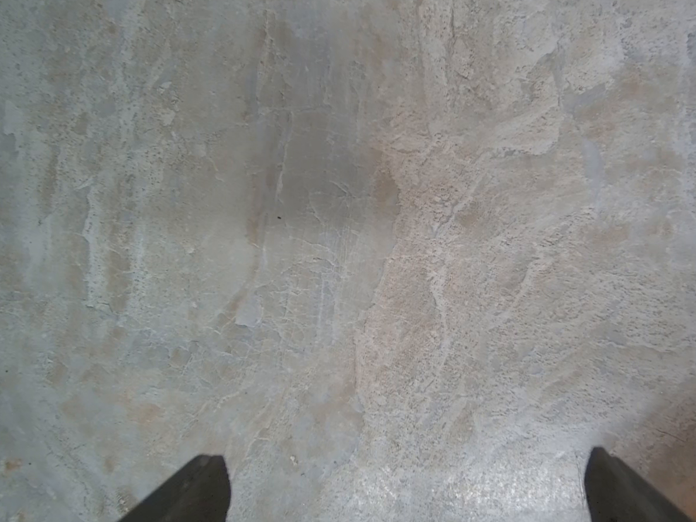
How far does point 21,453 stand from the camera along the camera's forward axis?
24.4 centimetres

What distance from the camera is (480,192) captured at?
195mm

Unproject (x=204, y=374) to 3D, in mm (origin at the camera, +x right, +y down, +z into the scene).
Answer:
(-72, 55, 225)

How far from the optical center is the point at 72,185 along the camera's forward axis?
0.233 meters

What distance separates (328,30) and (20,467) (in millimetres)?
271

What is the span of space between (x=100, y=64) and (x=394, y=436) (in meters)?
0.239

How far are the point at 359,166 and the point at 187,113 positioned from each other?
0.308 ft

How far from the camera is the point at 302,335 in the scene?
0.705 ft

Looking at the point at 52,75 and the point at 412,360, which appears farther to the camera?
the point at 52,75

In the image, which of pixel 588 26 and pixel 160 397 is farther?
pixel 160 397

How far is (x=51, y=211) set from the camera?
23.6cm

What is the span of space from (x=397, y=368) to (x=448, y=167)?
4.02 inches

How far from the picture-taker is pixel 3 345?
0.799ft

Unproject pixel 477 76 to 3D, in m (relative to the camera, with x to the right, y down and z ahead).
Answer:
(0.068, -0.090, 0.192)

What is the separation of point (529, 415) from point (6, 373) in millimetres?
277

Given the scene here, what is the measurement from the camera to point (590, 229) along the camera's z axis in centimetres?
18.5

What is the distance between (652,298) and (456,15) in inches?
6.75

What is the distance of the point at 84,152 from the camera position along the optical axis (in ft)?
0.757

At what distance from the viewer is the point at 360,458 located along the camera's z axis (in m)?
0.212

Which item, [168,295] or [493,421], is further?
[168,295]

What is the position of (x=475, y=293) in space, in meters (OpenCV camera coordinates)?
(0.067, 0.016, 0.198)
